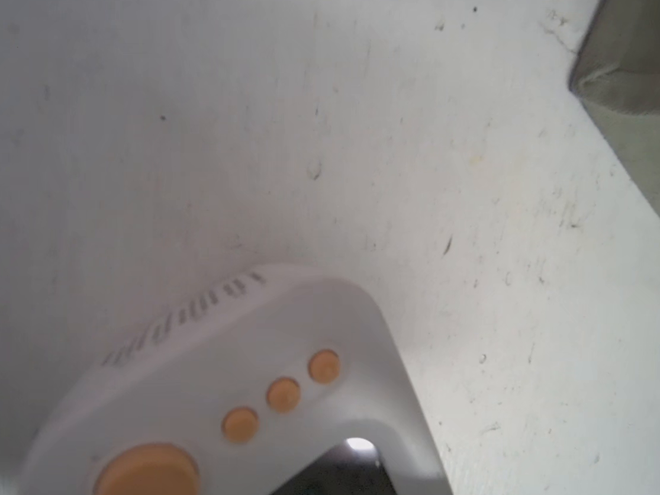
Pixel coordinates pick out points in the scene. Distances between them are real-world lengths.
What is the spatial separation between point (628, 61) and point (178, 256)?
15.4 cm

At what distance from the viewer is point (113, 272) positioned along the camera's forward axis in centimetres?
8.6

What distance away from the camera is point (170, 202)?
3.60 inches

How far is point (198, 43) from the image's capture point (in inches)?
3.60

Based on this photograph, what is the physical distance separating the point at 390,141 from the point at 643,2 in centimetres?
9.7

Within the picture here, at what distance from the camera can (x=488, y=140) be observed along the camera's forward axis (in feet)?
0.455

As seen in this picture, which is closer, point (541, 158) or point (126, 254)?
point (126, 254)

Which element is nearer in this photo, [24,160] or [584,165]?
[24,160]

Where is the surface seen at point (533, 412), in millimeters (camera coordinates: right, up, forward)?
(91, -70, 176)

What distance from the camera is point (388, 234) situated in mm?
123

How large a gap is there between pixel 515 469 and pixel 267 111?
0.177 metres

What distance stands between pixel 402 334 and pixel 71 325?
9.4 centimetres

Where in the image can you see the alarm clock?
(254, 460)

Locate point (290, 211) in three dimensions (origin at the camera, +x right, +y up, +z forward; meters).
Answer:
(-0.010, 0.008, 0.107)

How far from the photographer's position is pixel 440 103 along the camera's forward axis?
0.127 meters

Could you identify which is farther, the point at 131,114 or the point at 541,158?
the point at 541,158

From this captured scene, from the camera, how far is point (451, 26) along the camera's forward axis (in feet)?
0.411

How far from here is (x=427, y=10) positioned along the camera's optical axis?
120 mm
